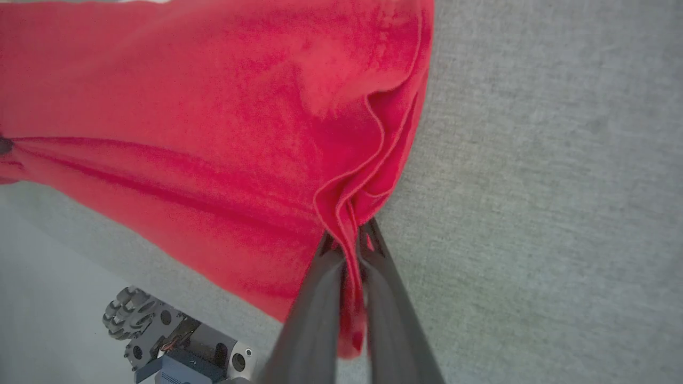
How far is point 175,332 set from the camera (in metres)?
0.460

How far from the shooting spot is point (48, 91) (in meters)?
0.159

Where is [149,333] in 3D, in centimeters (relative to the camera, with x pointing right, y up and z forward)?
(-35.6, -26.6, 47.1)

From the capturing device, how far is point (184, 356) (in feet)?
1.530

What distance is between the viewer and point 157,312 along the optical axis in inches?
18.37

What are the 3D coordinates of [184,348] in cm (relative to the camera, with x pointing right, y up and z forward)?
(-29.9, -30.2, 48.7)

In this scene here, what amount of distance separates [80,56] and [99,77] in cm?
2.6

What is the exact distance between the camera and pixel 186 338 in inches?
19.00

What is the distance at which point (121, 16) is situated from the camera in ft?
0.461

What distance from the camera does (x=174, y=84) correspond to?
0.414 feet

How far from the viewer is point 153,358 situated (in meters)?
0.475

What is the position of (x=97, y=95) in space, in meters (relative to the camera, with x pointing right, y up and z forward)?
(-0.142, 0.055, 0.147)

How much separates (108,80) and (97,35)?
0.105 ft

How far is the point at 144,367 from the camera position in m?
0.449
